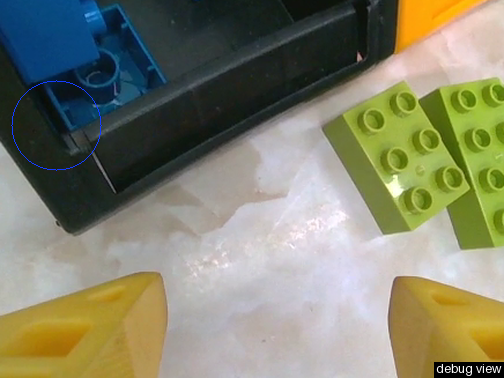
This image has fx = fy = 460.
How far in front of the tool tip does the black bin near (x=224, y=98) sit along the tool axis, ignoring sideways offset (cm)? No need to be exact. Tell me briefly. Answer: 5 cm along the approach axis.
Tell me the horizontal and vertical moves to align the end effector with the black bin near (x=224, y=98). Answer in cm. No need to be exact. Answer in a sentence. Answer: Adjust 2 cm to the left and 2 cm up.
